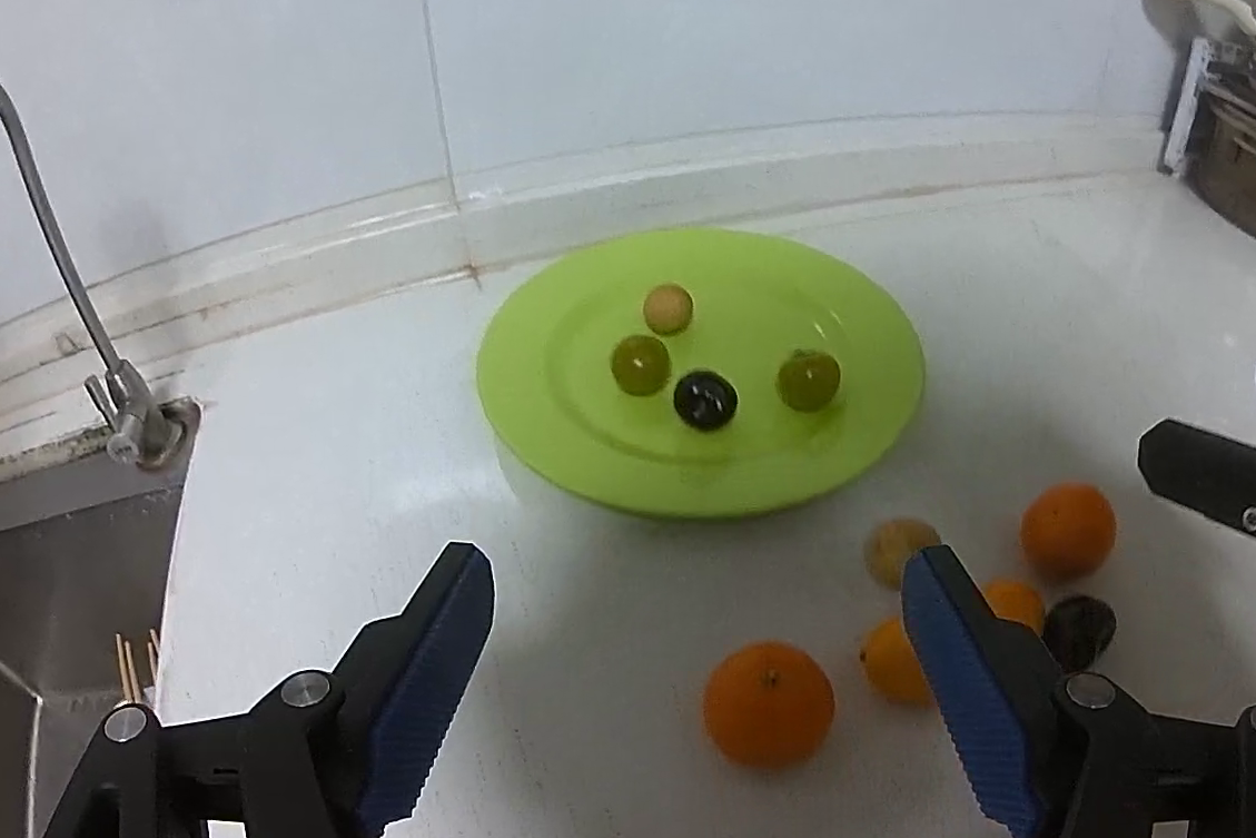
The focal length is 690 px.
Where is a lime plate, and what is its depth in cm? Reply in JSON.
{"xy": [763, 296], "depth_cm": 38.9}
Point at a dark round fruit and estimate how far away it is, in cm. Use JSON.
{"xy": [702, 396], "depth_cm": 29.7}
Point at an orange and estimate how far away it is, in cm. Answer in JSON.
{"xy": [770, 698], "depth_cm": 18.4}
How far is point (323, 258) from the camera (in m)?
0.379
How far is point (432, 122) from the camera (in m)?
0.371
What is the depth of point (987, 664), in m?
0.078
